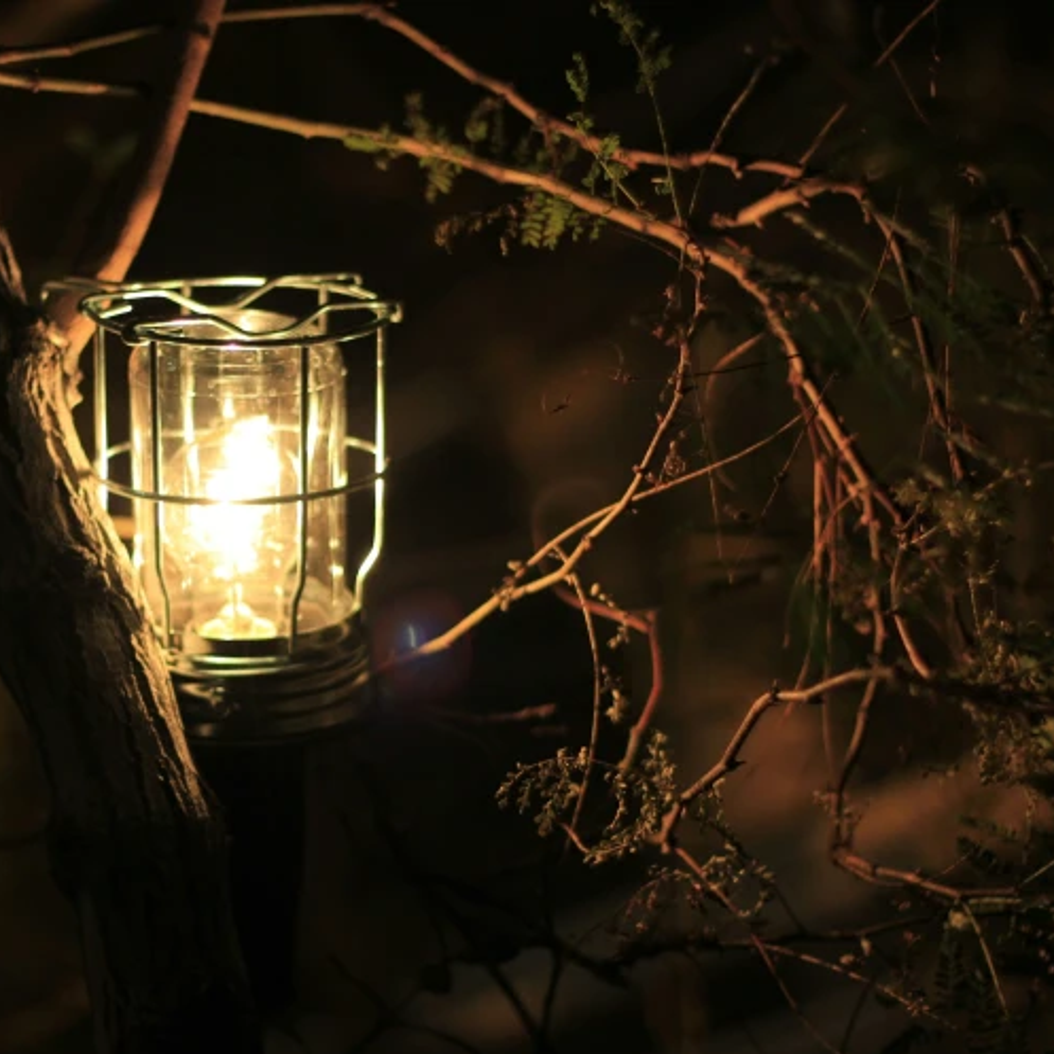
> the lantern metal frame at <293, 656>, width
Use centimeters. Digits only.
11.8
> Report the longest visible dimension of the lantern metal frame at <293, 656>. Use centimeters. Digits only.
19.6
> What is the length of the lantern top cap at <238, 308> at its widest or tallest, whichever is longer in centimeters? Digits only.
15.2
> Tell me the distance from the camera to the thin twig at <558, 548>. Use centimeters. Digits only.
93.4
